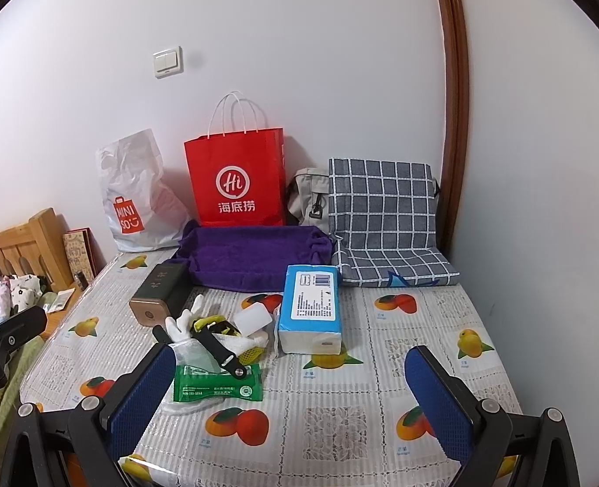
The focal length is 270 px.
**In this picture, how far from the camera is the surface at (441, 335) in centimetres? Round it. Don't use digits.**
forty centimetres

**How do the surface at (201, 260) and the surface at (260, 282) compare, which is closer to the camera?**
the surface at (260, 282)

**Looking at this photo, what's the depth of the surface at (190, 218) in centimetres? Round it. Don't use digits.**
seventy-one centimetres

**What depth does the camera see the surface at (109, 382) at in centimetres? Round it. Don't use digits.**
thirty-one centimetres

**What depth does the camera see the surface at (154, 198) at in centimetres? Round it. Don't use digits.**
fifty-nine centimetres

